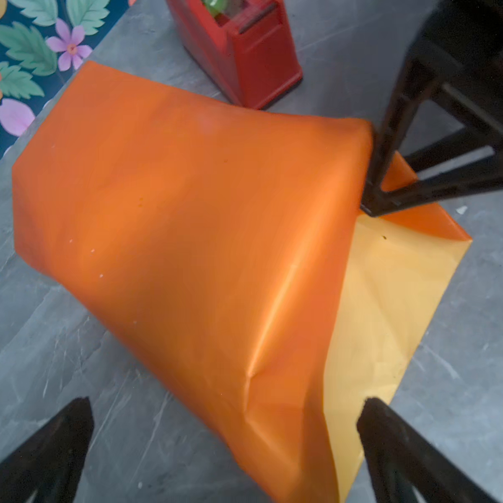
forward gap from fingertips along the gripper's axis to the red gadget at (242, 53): 0.193 m
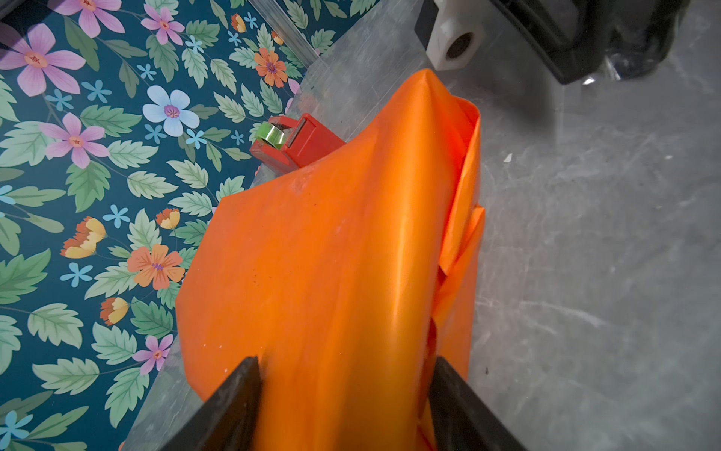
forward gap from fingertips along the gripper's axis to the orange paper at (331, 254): 0.026 m
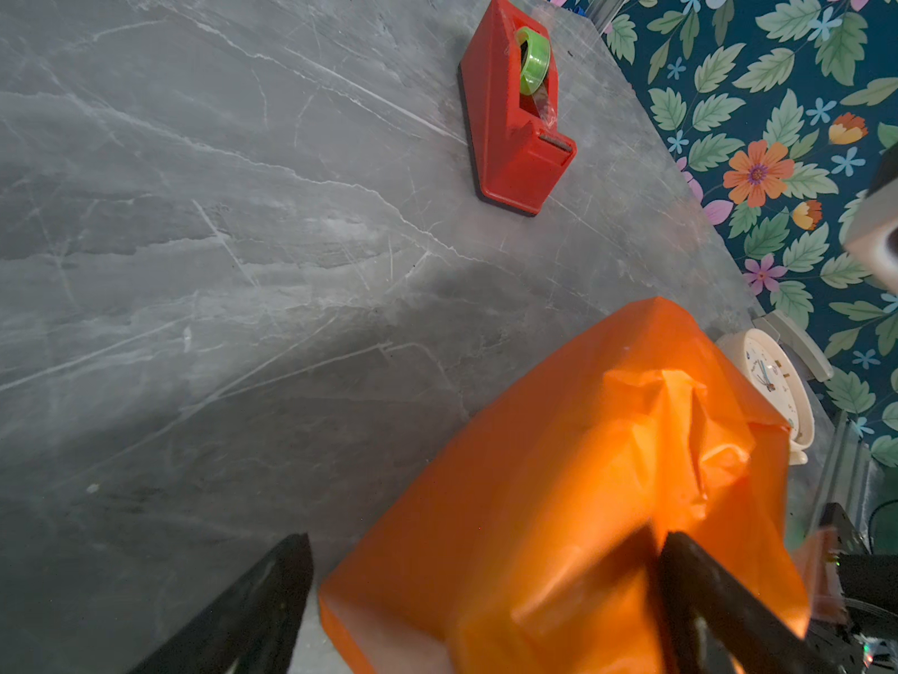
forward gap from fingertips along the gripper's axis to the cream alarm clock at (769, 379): 0.282 m
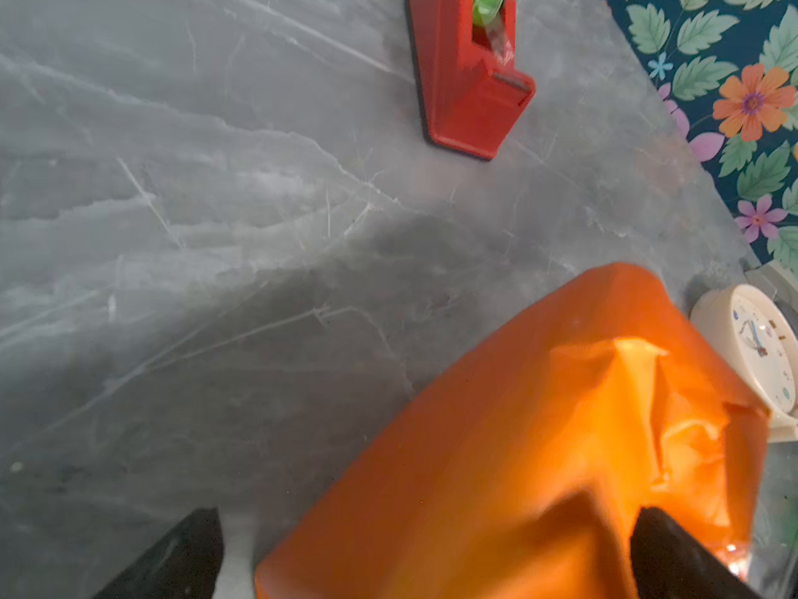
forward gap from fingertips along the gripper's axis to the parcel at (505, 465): 0.013 m
